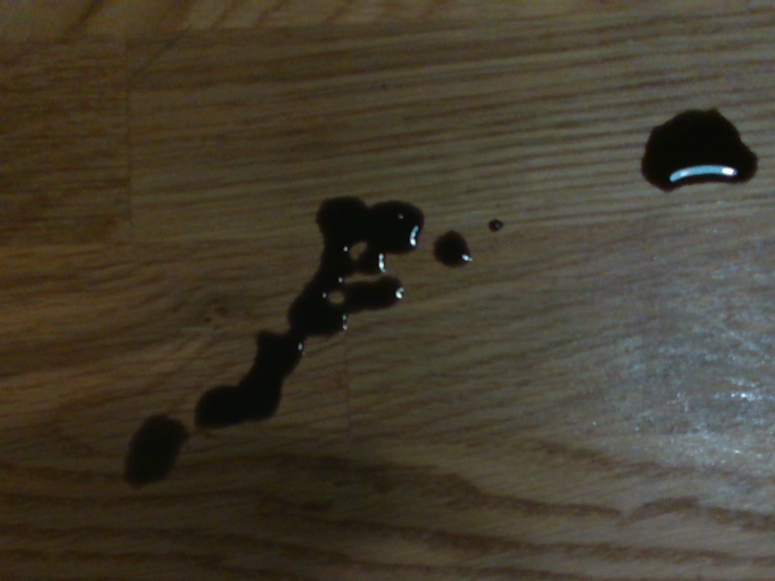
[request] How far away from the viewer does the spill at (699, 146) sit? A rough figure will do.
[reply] 8 in
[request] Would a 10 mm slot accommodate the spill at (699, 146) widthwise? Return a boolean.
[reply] false
